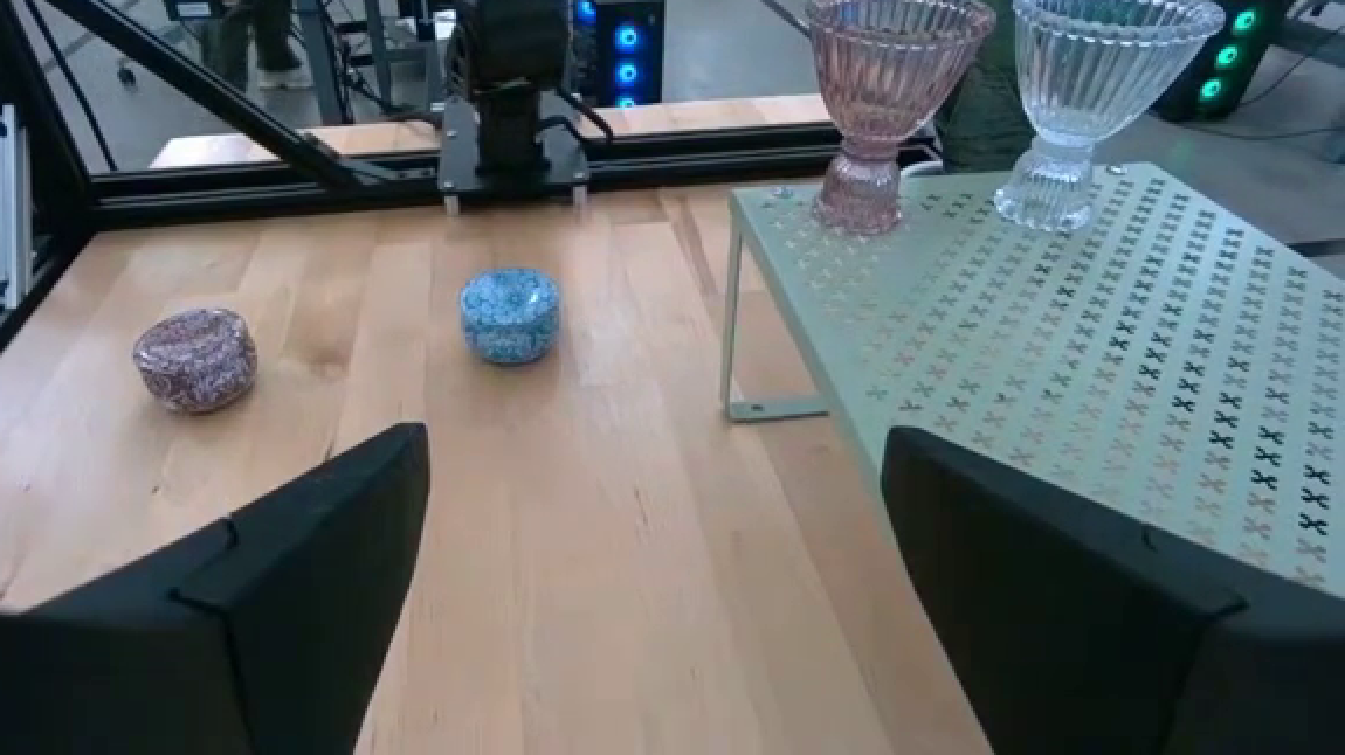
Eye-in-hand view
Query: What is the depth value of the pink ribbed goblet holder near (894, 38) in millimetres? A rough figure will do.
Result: Approximately 270mm.
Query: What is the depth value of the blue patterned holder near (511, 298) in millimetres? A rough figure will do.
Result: Approximately 464mm.
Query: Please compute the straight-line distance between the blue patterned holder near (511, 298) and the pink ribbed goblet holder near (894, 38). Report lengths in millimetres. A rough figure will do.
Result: Estimated: 264mm.
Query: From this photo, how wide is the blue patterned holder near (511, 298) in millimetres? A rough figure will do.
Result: Probably around 58mm.
